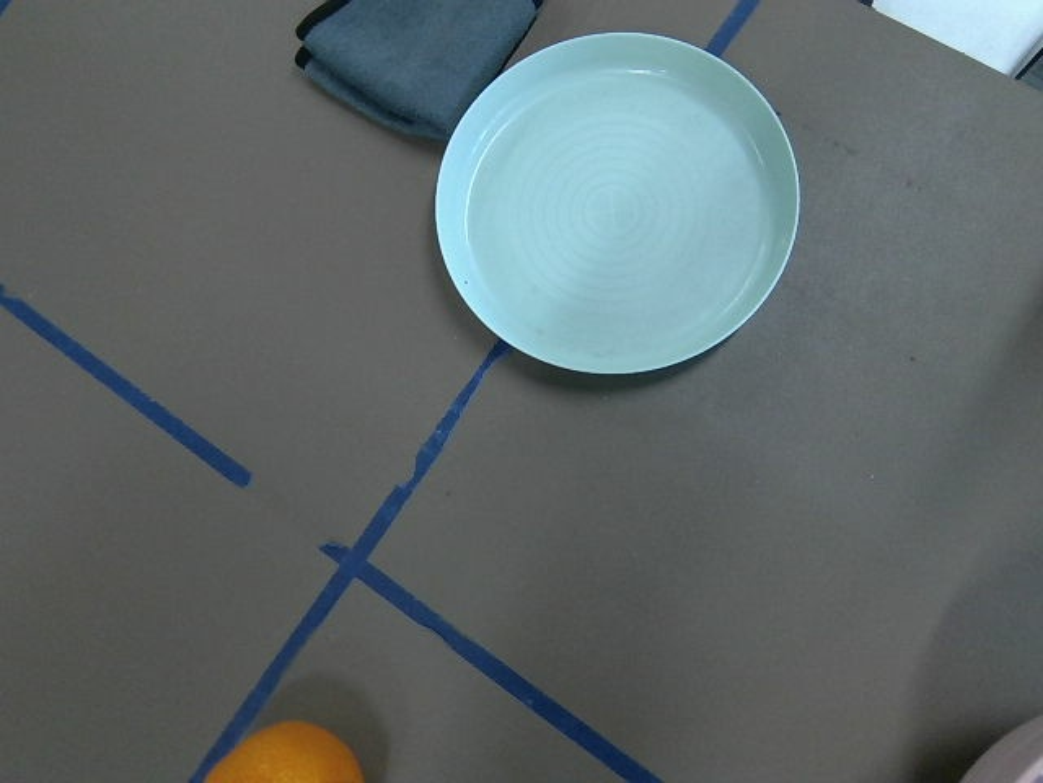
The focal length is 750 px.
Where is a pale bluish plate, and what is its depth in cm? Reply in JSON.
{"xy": [616, 203], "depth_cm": 40.4}
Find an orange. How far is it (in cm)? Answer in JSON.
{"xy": [295, 751], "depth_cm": 33.5}
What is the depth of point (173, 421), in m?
0.41
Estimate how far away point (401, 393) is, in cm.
40.2
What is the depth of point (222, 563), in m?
0.40
